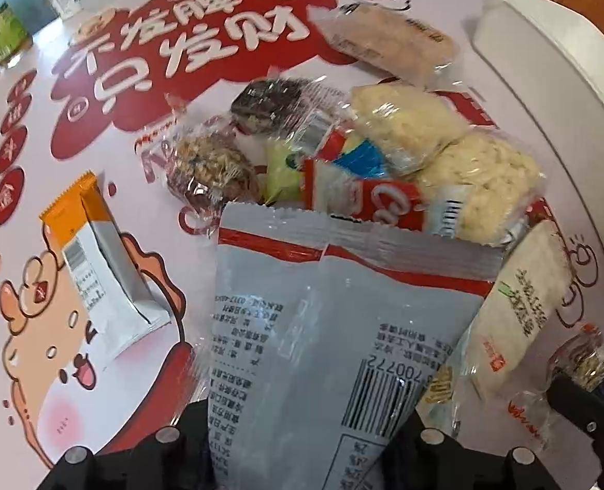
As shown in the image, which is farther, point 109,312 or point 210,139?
point 210,139

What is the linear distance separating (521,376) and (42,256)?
0.351 metres

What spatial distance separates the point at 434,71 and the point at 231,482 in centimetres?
23.8

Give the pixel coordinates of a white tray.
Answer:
(603, 136)

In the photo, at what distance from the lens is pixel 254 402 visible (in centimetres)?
7.1

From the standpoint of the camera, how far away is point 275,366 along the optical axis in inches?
2.84

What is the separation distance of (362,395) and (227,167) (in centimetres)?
13.8

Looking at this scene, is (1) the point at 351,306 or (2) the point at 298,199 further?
(2) the point at 298,199

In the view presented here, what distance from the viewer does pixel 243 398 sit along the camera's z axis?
0.072 meters

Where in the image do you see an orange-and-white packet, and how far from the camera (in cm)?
[101, 266], 15.8 cm

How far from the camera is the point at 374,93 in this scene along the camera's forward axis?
17.9cm

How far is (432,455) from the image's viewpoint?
0.064 metres

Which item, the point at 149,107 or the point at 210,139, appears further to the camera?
the point at 149,107

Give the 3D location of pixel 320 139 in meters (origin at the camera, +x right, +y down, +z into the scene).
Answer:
(0.011, -0.064, 0.184)

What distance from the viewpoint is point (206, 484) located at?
62mm

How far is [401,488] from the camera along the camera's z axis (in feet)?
0.193

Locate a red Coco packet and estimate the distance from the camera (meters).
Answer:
(380,198), 0.129 meters

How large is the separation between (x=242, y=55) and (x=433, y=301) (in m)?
0.260

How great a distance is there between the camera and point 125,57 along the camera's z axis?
0.249 metres

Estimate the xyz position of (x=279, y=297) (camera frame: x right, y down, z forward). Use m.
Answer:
(-0.006, 0.013, 0.077)

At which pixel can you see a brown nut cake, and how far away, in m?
[207, 173], 0.169 m

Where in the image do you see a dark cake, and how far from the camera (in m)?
(267, 100), 0.194 m
